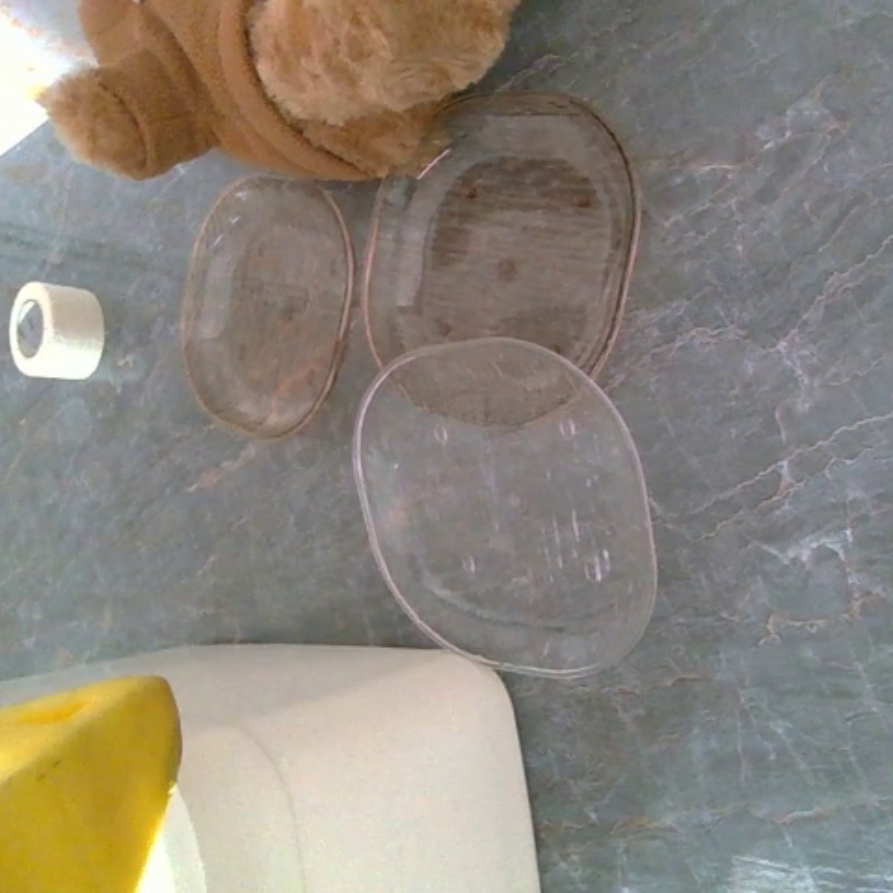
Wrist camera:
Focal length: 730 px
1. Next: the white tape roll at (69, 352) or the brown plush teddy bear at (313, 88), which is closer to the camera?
the brown plush teddy bear
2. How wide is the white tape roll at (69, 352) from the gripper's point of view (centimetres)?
around 7.1 centimetres
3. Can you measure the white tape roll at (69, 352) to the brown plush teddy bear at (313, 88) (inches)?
around 13.9 inches
